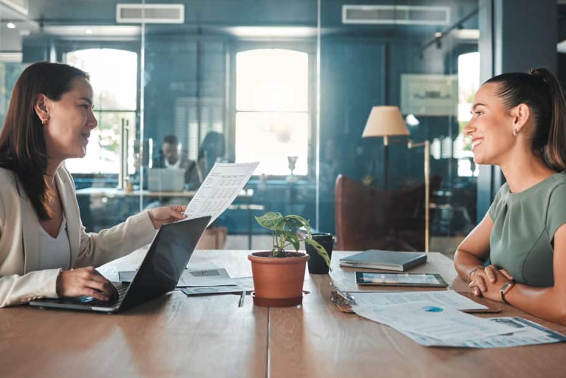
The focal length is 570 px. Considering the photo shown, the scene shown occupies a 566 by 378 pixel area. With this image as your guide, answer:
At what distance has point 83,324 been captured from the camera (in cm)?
108

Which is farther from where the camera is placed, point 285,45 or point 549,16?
point 285,45

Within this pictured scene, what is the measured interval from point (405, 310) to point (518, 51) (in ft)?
9.56

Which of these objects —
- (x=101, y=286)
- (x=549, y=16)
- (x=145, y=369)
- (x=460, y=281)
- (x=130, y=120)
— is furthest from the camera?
(x=130, y=120)

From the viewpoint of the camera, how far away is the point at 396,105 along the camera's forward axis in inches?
200

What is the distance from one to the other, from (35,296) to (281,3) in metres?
4.32

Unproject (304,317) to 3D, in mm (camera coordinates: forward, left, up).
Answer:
(1169, -44, -264)

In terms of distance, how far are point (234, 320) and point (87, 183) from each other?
423 centimetres

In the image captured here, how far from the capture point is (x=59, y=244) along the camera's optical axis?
163cm

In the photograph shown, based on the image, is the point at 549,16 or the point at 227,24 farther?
the point at 227,24

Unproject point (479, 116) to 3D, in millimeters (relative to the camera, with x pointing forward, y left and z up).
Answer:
(1721, -596, 220)

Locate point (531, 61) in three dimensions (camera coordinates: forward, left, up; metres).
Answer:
(3.57, -1.56, 0.80)

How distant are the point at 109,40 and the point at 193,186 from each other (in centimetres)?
150

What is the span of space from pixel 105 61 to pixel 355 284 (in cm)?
415

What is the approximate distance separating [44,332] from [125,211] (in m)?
4.18

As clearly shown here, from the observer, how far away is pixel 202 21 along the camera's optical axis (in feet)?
16.5

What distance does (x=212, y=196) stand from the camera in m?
1.60

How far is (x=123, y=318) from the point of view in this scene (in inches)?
44.5

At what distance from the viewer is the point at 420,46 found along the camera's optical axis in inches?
202

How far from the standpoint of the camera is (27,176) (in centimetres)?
150

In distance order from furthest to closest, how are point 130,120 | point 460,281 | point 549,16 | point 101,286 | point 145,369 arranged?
point 130,120
point 549,16
point 460,281
point 101,286
point 145,369

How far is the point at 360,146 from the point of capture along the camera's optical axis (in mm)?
5076

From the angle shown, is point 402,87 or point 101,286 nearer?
point 101,286
